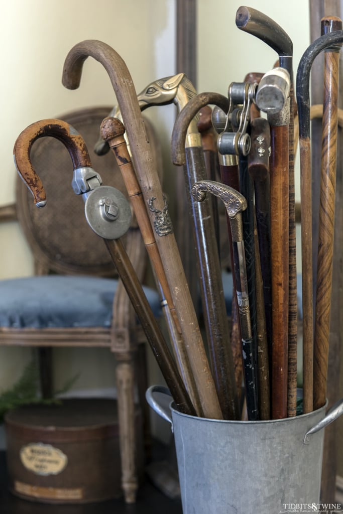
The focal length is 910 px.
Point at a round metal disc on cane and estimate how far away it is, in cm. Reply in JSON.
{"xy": [108, 212], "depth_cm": 131.5}
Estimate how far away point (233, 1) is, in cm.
205.0
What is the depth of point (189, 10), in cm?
234.2
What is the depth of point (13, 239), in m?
2.752
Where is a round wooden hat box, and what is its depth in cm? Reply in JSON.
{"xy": [67, 451], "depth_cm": 229.1}
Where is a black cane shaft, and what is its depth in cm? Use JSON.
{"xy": [212, 288], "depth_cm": 142.5}
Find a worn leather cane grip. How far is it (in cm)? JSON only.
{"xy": [44, 131], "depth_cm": 134.4}
